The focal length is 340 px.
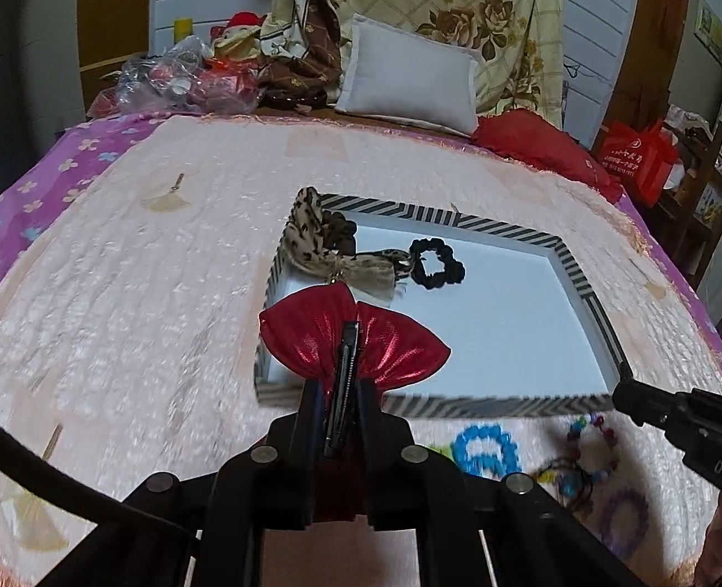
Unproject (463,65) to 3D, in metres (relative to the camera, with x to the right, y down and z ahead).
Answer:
(0.333, -0.717, 0.860)

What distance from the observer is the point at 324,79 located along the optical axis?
29.99 inches

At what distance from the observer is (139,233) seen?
318 mm

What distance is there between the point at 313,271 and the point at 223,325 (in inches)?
3.52

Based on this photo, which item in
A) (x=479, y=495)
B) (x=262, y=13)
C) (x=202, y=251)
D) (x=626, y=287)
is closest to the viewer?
(x=479, y=495)

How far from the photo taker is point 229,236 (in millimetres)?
336

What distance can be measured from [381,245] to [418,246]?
0.138 ft

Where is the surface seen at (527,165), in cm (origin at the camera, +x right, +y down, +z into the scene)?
(36.4, -27.8, 64.0)

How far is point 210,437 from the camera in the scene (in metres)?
0.192

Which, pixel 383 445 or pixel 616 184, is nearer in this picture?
pixel 383 445

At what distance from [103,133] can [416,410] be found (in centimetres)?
73.8

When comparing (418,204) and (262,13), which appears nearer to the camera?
(418,204)

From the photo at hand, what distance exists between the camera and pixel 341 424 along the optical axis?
11.4 cm

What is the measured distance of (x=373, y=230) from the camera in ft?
1.217

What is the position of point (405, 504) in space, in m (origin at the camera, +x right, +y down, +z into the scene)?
(0.010, 0.047, 0.065)

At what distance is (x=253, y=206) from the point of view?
37.9cm

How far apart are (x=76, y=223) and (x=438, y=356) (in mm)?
439

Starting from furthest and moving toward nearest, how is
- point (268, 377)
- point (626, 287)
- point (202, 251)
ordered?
point (626, 287) → point (202, 251) → point (268, 377)

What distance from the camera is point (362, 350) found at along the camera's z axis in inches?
5.46

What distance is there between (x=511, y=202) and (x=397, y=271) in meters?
0.312

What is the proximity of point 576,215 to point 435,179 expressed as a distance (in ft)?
0.961

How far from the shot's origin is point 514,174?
1.930 ft

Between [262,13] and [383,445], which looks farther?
[262,13]
